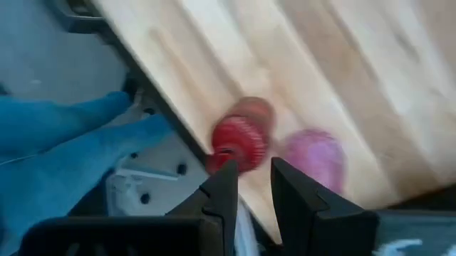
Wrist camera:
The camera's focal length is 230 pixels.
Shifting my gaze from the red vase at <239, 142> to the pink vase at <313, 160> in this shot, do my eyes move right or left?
right

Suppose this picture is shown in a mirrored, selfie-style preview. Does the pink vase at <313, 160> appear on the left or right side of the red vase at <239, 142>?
left

